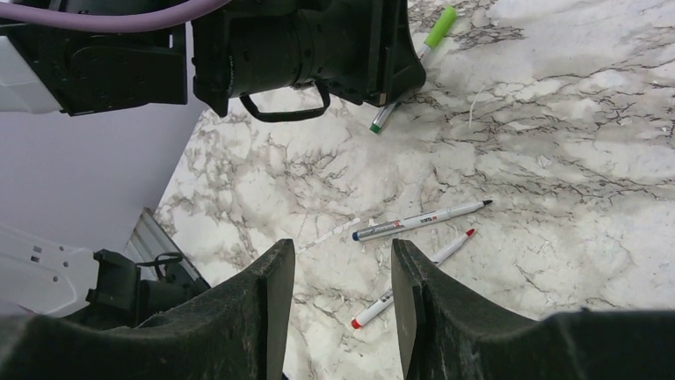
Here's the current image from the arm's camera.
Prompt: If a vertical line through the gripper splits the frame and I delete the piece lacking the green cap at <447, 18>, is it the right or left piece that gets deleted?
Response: Left.

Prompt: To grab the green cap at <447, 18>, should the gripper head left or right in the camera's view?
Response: Right.

